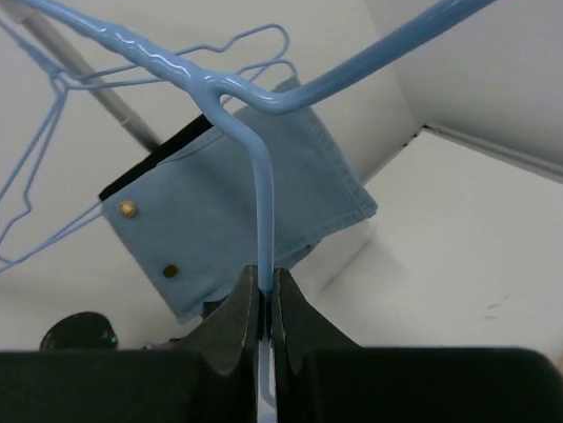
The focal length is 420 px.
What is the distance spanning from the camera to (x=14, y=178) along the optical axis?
2.084 ft

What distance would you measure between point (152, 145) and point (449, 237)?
18.61 inches

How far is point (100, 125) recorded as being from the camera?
0.67m

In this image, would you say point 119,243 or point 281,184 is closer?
point 281,184

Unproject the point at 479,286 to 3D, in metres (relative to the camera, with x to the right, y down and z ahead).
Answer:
(0.281, 0.107, 0.589)

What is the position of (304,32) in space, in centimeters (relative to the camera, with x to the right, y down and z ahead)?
(4.2, -32.9, 76.0)

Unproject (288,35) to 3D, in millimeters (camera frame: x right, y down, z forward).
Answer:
(13, -319, 748)

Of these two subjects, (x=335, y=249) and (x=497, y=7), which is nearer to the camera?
(x=497, y=7)

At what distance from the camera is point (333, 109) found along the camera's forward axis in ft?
2.82

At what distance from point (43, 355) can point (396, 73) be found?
0.94m

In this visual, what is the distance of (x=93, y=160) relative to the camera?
0.68 metres

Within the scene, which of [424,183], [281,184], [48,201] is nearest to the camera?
[281,184]

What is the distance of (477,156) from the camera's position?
29.00 inches

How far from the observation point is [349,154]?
0.93m

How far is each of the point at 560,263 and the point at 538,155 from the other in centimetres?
22.9

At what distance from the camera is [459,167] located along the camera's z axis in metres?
0.74

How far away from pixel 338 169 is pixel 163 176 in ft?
0.60

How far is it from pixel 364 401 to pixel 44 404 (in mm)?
24

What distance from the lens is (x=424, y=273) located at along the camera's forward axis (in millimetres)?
647

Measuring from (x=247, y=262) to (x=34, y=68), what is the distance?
1.416 feet

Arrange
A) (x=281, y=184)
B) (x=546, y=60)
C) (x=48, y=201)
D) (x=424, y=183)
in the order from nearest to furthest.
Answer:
(x=281, y=184), (x=546, y=60), (x=48, y=201), (x=424, y=183)

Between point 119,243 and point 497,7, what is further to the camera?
point 119,243

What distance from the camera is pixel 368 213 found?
1.547 feet
